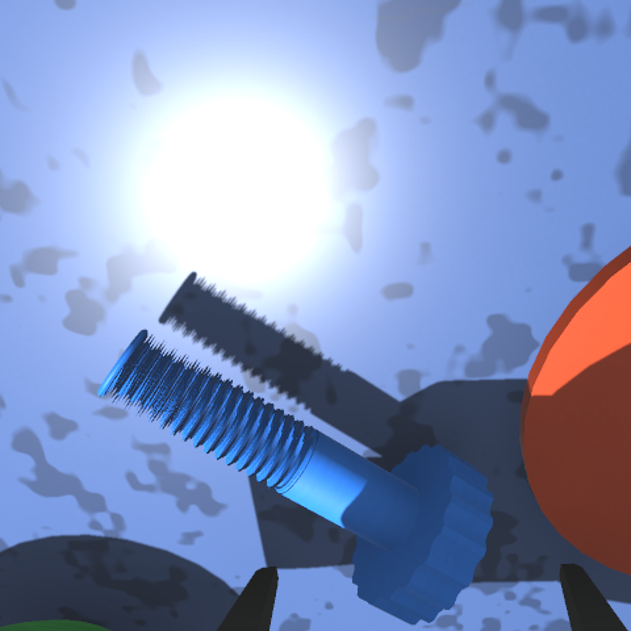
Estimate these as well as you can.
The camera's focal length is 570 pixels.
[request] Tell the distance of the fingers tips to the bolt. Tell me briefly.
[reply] Looks like 47 millimeters.
